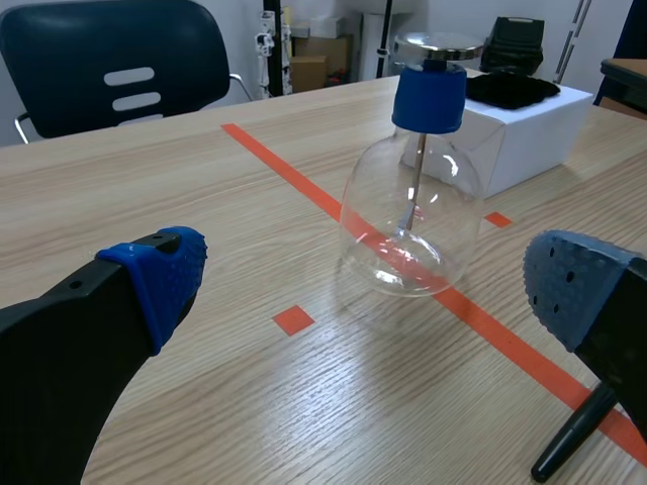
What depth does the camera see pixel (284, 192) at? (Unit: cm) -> Depth: 37.9 centimeters.
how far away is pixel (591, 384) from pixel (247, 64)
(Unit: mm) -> Straight line: 2022 millimeters.
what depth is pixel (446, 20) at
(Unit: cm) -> It's 241.8 centimeters away.
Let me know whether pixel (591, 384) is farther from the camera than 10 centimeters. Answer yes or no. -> Yes.
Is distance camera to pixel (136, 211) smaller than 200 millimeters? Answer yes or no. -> No.
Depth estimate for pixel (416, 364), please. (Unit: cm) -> Roughly 23.2 centimeters.
